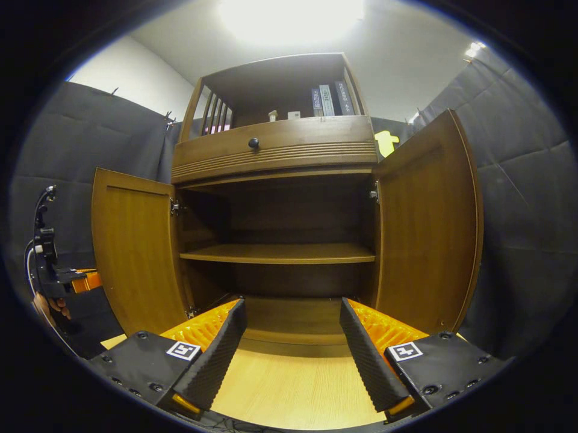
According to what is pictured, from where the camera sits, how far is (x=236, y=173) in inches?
17.00

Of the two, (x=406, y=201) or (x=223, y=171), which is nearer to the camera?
(x=406, y=201)

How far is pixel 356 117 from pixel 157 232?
1.907 feet

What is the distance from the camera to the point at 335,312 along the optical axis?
61.2cm

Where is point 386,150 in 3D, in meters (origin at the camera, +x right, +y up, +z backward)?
(0.670, 0.527, -1.143)

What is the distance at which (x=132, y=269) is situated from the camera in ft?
1.075

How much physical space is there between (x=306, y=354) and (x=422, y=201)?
1.905 ft

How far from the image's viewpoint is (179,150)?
0.461 meters

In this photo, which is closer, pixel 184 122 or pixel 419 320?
pixel 419 320

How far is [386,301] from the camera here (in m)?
0.320

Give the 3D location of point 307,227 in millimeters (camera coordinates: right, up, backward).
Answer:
(73, -48, -738)

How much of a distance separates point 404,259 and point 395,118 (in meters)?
1.492

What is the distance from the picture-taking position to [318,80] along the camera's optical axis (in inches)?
23.02

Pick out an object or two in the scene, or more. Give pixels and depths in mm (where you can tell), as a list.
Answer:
- wooden floor [294, 391]
- bare shelf [279, 254]
- cabinet [276, 150]: 411 mm

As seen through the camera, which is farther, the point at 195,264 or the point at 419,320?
the point at 195,264

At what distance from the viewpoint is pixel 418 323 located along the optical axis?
0.181m

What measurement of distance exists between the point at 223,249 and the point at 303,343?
40.6cm

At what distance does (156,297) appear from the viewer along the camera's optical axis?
14.50 inches
